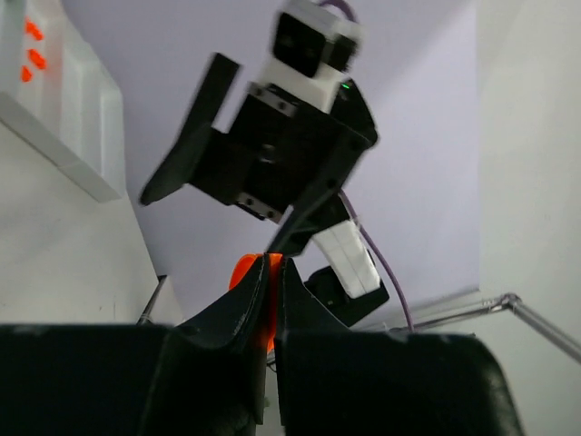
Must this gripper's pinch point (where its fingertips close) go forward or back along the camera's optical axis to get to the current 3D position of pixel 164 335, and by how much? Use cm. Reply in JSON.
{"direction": "back", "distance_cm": 11.5}

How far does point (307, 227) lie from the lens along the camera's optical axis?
0.277 metres

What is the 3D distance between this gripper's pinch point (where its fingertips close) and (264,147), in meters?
0.153

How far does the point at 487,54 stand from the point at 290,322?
1.052 meters

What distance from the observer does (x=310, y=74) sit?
0.887 ft

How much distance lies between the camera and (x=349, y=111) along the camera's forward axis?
0.330 meters

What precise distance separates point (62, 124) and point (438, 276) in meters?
0.998

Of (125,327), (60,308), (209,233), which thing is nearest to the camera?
(125,327)

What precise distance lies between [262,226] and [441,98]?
1.784 feet

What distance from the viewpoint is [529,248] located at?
1117 millimetres

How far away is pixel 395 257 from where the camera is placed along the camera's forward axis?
1.009 meters

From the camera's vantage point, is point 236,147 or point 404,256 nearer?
point 236,147

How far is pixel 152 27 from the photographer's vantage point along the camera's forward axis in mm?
735

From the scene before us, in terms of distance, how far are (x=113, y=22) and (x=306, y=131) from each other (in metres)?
0.681

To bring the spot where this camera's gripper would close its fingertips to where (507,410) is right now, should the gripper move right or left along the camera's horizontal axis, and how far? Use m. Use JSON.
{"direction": "right", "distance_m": 0.025}

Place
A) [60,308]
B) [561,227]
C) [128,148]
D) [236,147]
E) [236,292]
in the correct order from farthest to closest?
[561,227]
[128,148]
[60,308]
[236,147]
[236,292]

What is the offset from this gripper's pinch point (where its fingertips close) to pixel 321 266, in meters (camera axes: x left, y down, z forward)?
(-0.091, 0.104, 0.785)

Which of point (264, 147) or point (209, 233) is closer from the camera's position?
point (264, 147)

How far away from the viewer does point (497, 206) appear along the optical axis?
1048 millimetres

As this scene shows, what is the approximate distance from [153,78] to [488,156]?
892mm

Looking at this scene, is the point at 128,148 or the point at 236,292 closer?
the point at 236,292

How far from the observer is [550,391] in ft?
4.314

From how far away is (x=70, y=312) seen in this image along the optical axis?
49.1 centimetres

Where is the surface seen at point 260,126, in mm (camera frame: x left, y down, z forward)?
(23, -75, 284)

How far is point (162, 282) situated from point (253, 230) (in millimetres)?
259

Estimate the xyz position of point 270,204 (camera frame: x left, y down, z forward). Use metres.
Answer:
(0.015, -0.013, 0.298)

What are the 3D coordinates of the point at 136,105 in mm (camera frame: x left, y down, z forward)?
(336, -252, 776)
